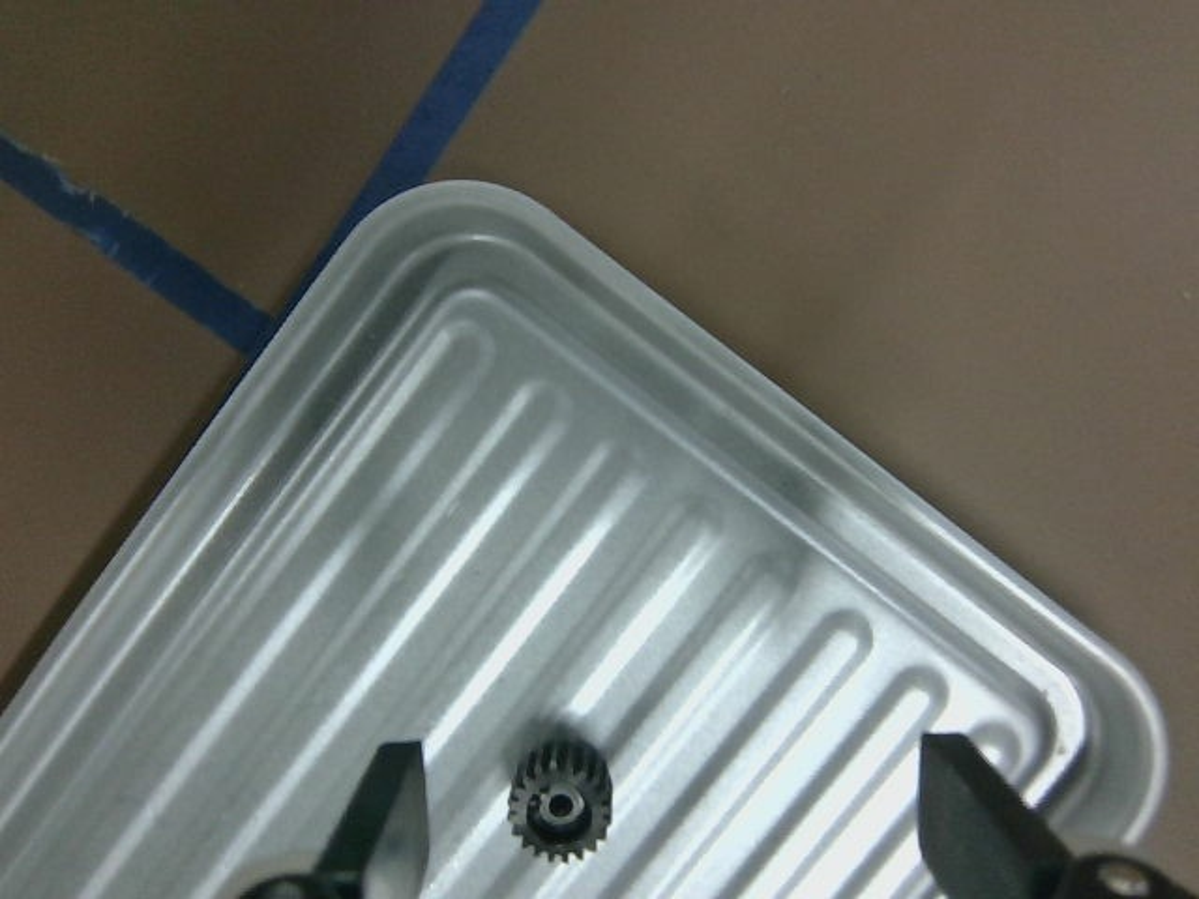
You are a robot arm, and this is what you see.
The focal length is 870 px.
In the wrist camera image, which vertical direction is the small toothed steel gear from the ribbed silver metal tray near 493,510? Reply with down or up.
down
Does the small toothed steel gear measure less than 1 centimetre in width? Yes or no?
no
